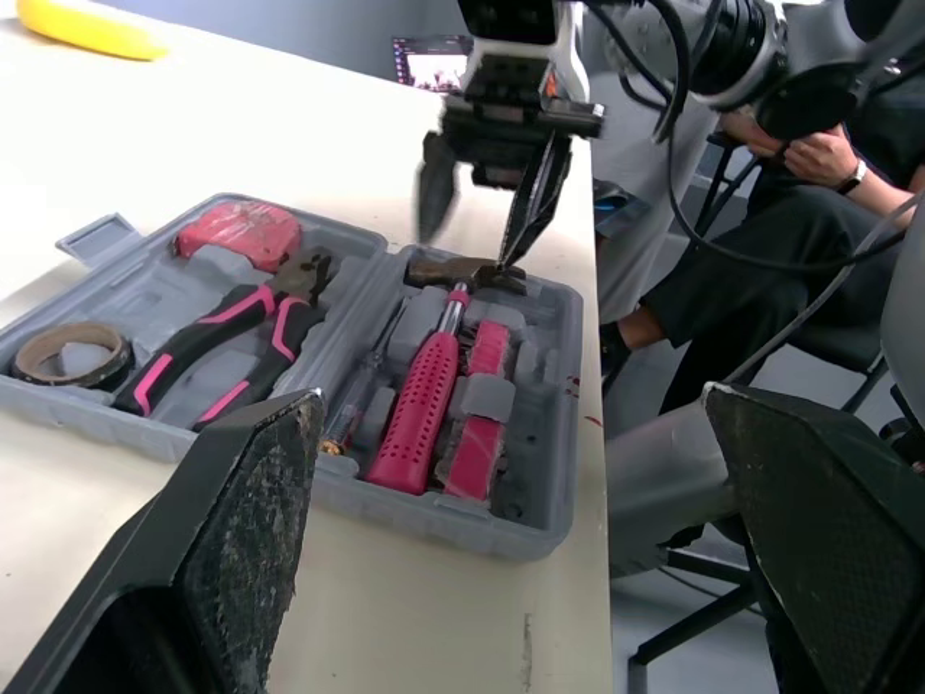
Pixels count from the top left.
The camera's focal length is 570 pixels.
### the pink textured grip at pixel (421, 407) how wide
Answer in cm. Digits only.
2.2

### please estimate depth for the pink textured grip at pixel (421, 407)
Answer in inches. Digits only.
9.7

